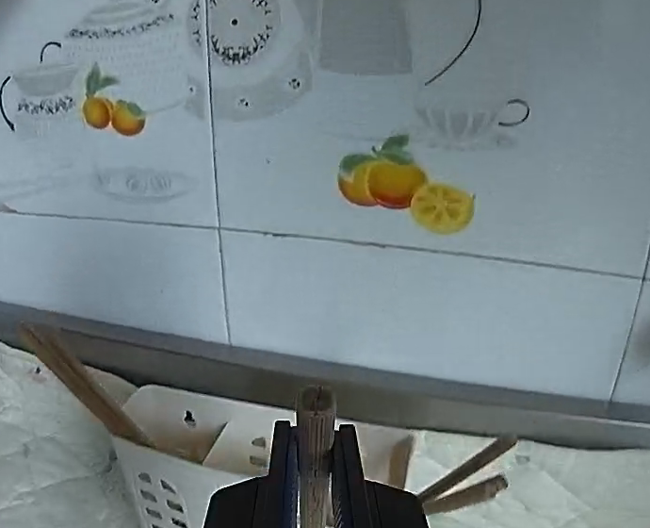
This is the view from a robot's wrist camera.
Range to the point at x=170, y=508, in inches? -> 14 inches
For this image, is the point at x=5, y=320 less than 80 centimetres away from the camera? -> yes
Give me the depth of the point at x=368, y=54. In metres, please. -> 0.38 metres
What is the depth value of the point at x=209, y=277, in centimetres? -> 49 centimetres
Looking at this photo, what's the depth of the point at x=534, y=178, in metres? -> 0.38 metres
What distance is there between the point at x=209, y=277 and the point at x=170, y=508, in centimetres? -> 20 centimetres
